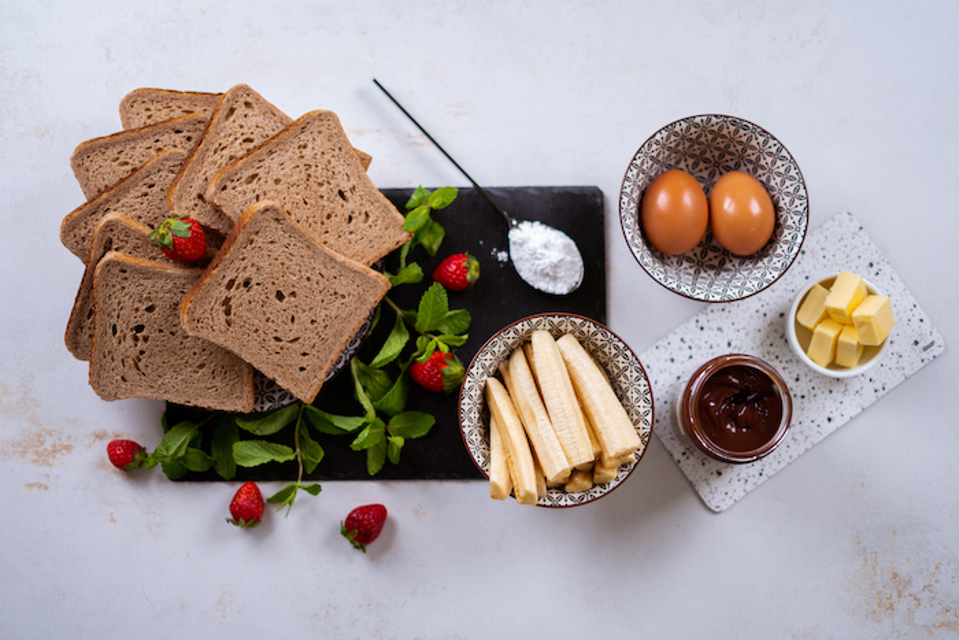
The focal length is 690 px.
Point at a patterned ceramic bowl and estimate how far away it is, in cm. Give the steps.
Position in the image: (600, 352)
Endpoints: (459, 392), (651, 389)
Span in the image = sqrt((651 - 459)**2 + (392 - 389)**2) = 192 px
Real span ~ 12.4 cm
Distance = focal length * real span / span in the image = 690 * 12.4 / 192 = 44.6 cm
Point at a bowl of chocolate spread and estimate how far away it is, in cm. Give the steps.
Position in the image: (733, 409)
Endpoints: (676, 418), (791, 399)
Span in the image = sqrt((791 - 676)**2 + (418 - 399)**2) = 117 px
Real span ~ 8.1 cm
Distance = focal length * real span / span in the image = 690 * 8.1 / 117 = 47.8 cm
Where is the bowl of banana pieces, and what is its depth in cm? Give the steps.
Position in the image: (555, 410)
Endpoints: (499, 499), (607, 329)
Span in the image = sqrt((607 - 499)**2 + (499 - 329)**2) = 201 px
Real span ~ 12.8 cm
Distance = focal length * real span / span in the image = 690 * 12.8 / 201 = 43.9 cm
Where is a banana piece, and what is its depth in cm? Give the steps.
Position in the image: (533, 415)
Endpoints: (510, 357), (558, 476)
Span in the image = sqrt((558 - 510)**2 + (476 - 357)**2) = 128 px
Real span ~ 8.0 cm
Distance = focal length * real span / span in the image = 690 * 8.0 / 128 = 43.1 cm
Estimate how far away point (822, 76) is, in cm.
55.7
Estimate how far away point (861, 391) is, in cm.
53.7
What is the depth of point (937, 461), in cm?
54.5
